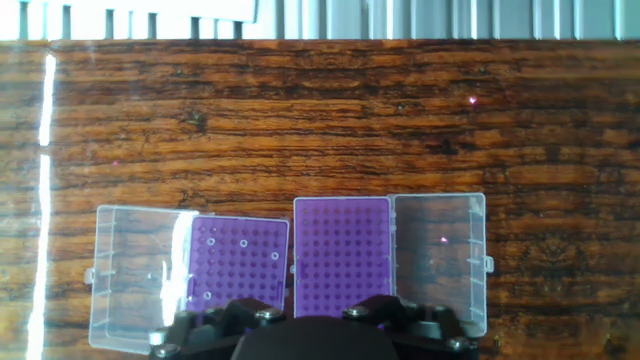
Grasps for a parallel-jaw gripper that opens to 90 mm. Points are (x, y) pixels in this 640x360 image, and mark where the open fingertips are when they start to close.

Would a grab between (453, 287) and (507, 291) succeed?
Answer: Yes

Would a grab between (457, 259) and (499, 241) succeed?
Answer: Yes

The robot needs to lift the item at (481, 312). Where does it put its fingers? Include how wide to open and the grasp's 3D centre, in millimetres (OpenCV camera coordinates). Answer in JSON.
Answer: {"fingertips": [[463, 264], [497, 266]], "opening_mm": 31, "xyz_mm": [146, 83, 420]}

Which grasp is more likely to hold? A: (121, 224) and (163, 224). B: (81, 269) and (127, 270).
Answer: B

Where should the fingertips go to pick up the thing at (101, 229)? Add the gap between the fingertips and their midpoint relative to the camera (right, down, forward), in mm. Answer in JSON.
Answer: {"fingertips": [[88, 256], [122, 259]], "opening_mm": 30, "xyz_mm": [-201, 76, 419]}

